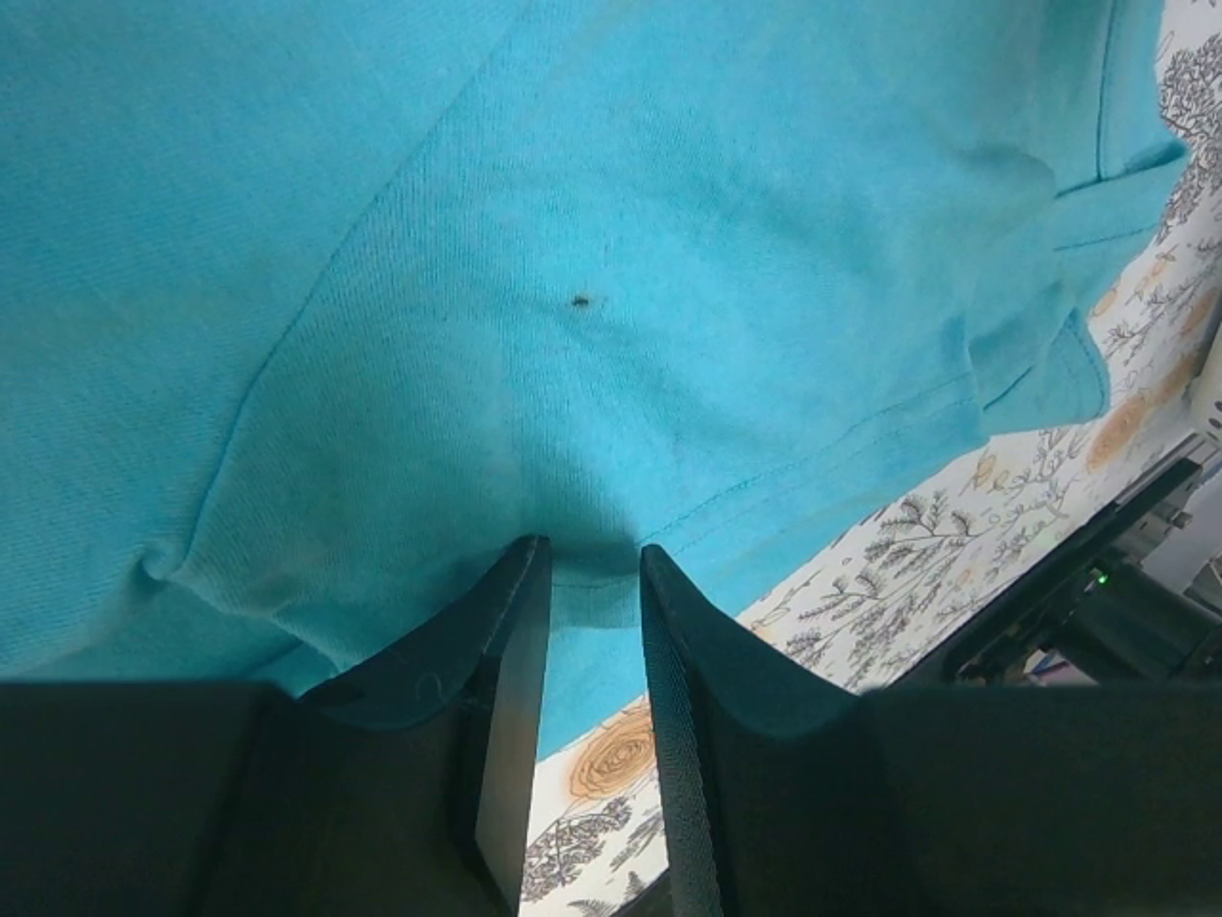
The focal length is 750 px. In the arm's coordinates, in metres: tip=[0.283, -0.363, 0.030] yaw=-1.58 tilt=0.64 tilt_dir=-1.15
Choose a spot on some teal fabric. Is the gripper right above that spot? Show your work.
Teal fabric: at (384, 291)
Spot straight below the gripper: (583, 550)
Gap right in the picture ~ -0.033 m
Gap up in the picture ~ 0.064 m
Picture right, in the arm's axes = (cos(yaw), sin(yaw)) = (cos(-1.58), sin(-1.58)) = (-0.009, -1.000)
Picture up, in the arm's axes = (-sin(yaw), cos(yaw)) = (1.000, -0.009)
Move = gap right * picture right + gap up * picture up = -0.033 * (-0.009, -1.000) + 0.064 * (1.000, -0.009) = (0.064, 0.032) m
Goal = tip + move = (0.283, -0.363) + (0.064, 0.032) = (0.347, -0.331) m
Length of the move = sqrt(0.064**2 + 0.032**2) = 0.072 m
Lined up (within 0.02 m)? 0.072 >= 0.02, so no
